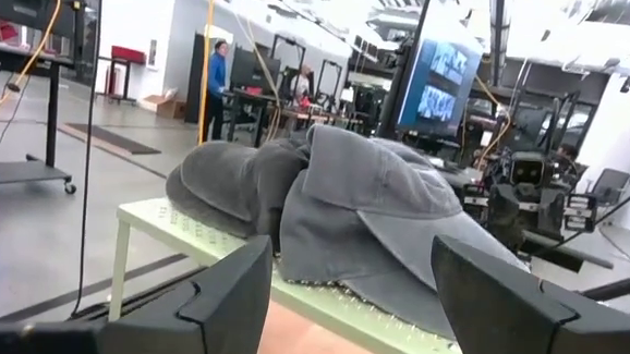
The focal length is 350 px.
camera-to-surface at 328,70 distance: 526 centimetres
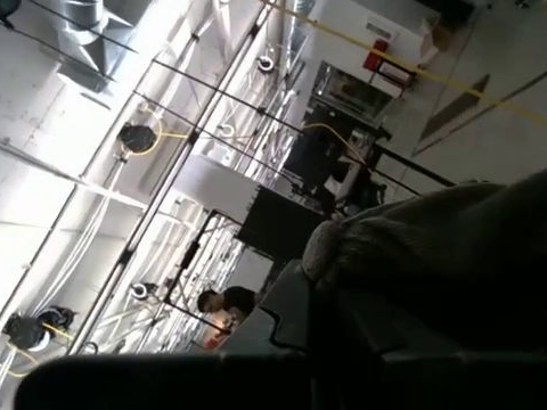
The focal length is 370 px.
camera-to-surface at 105,268 distance: 400 centimetres
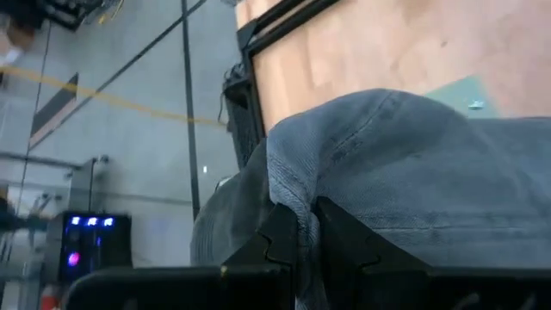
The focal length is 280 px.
camera-to-surface at 24,110 distance: 422 centimetres
